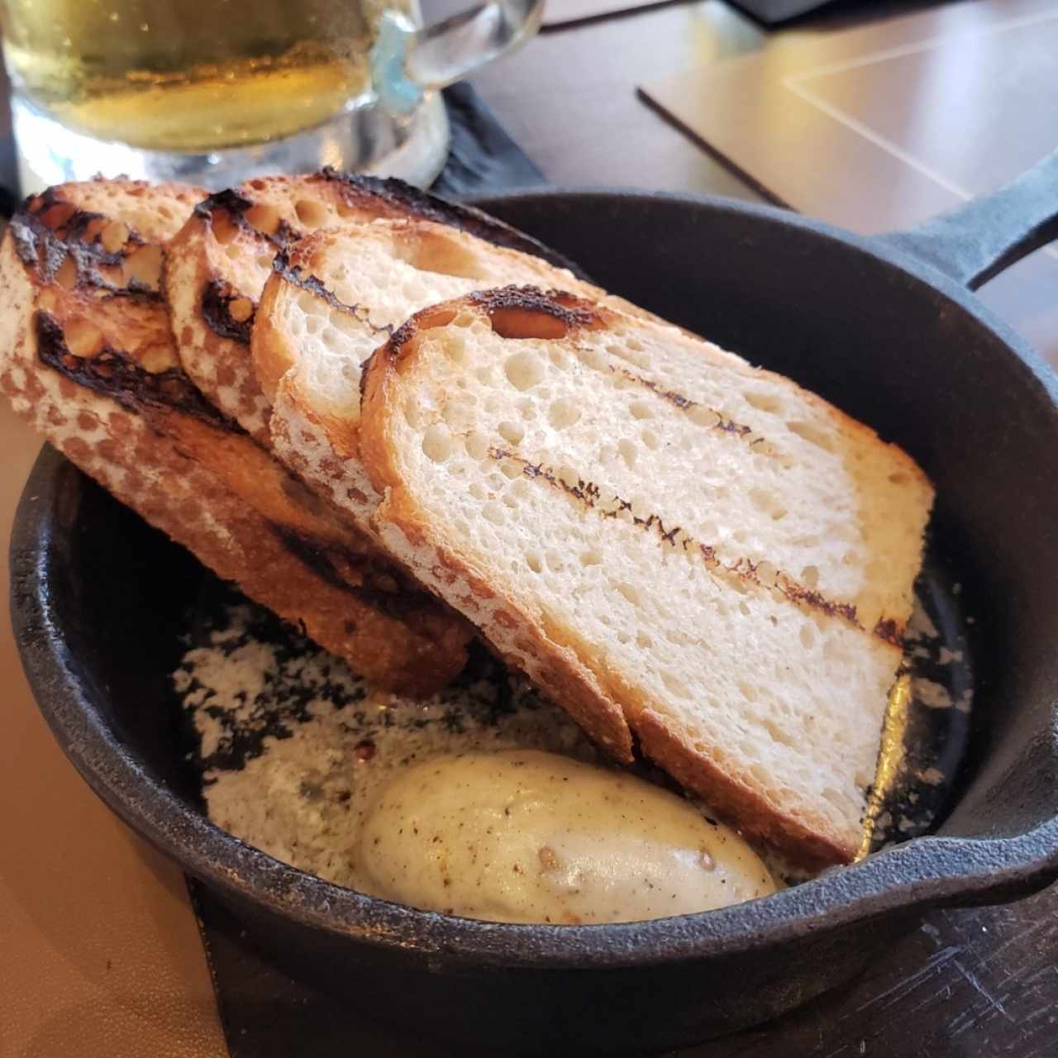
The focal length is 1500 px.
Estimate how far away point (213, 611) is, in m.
0.278
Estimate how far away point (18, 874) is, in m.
0.244
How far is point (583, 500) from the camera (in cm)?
24.3
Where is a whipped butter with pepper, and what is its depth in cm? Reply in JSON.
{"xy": [548, 845], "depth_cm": 21.8}
